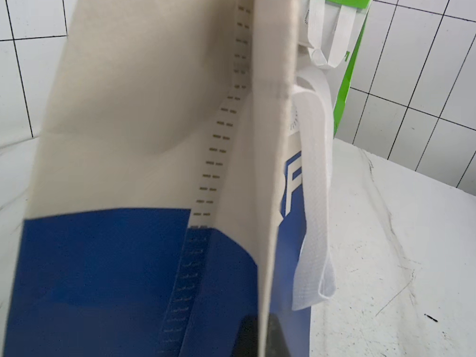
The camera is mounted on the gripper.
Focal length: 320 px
Question: From the wrist camera view, is the bag located at <173, 181> on the gripper's left side? (Y/N)
Answer: Y

Question: Robot, how far forward along the approach axis is the bag located at <173, 181> from your fingertips?
Answer: 1.1 inches

Question: Is the bag located at <173, 181> higher or lower than the gripper's aim point in the wrist camera, and by what distance?
Answer: 1.2 inches up

